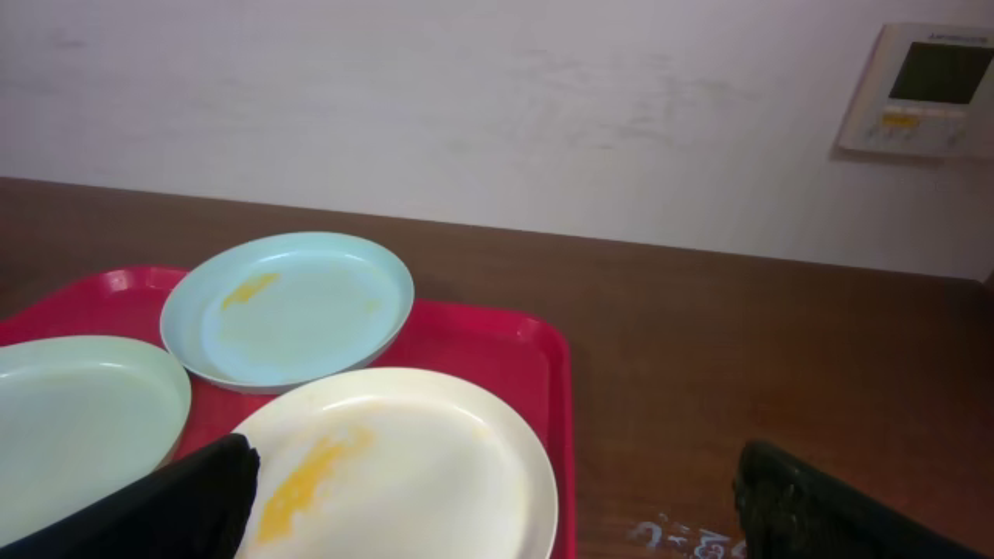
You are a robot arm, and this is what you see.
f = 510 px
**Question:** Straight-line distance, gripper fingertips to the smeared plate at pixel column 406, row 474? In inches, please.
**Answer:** 8.7 inches

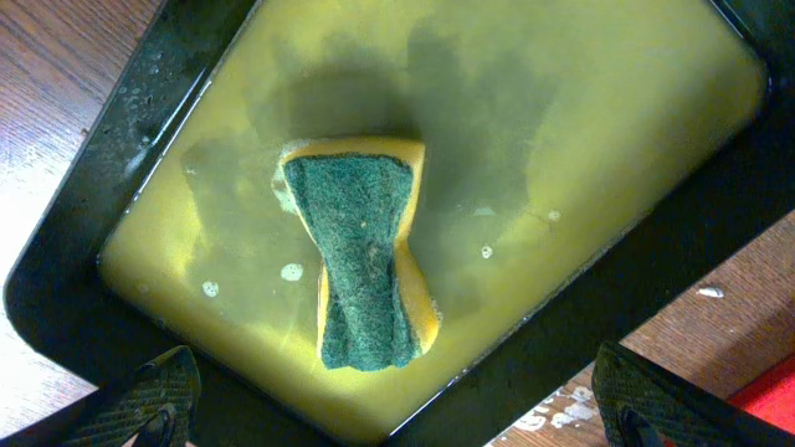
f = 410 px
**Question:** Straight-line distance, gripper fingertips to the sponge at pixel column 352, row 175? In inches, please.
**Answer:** 2.7 inches

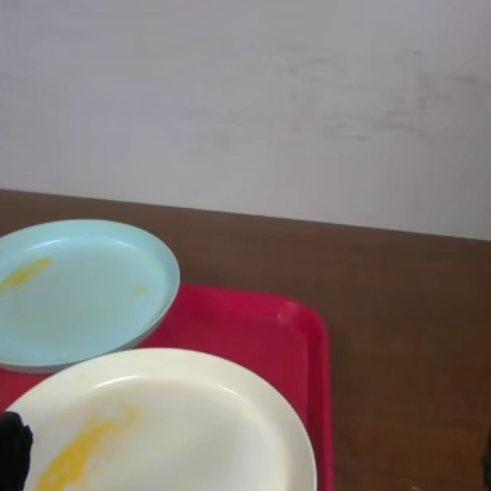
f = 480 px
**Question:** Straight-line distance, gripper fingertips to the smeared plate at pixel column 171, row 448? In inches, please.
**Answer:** 8.7 inches

